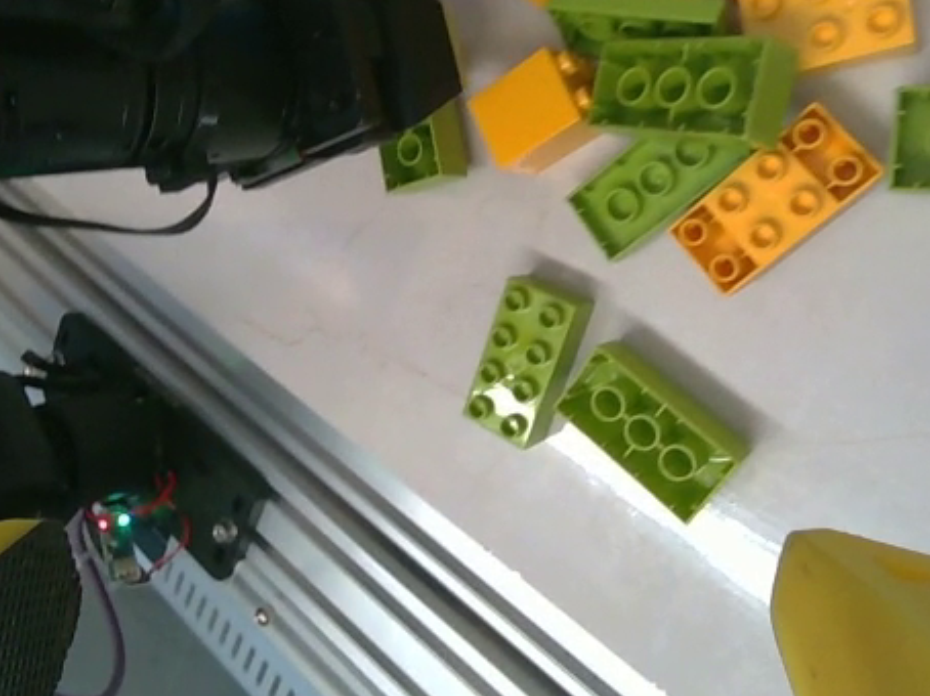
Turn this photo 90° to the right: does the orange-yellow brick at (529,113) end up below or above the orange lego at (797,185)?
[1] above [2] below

1

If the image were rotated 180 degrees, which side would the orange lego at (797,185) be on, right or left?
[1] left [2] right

1

